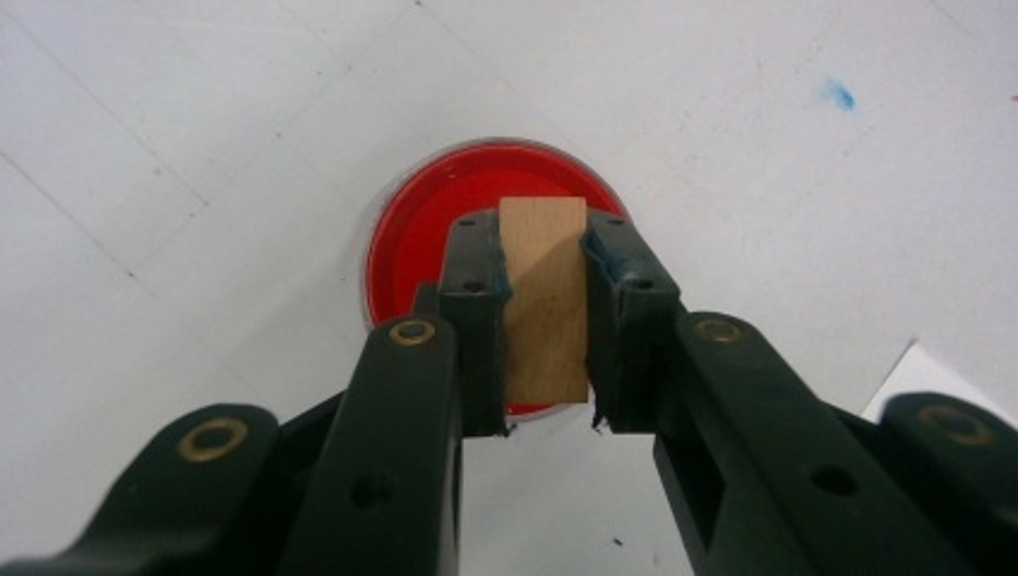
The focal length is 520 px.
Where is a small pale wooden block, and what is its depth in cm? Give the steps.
Location: (541, 222)
Opposite edges: (542, 197), (545, 401)
Span in pixels = sqrt((545 - 542)**2 + (401 - 197)**2) = 204 px
Physical span ~ 3.9 cm
Distance = focal length * physical span / span in pixels = 520 * 3.9 / 204 = 9.9 cm
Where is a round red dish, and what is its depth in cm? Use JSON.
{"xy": [486, 171], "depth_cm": 14.7}
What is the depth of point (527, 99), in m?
0.161
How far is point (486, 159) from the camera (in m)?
0.145
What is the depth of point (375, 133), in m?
0.159
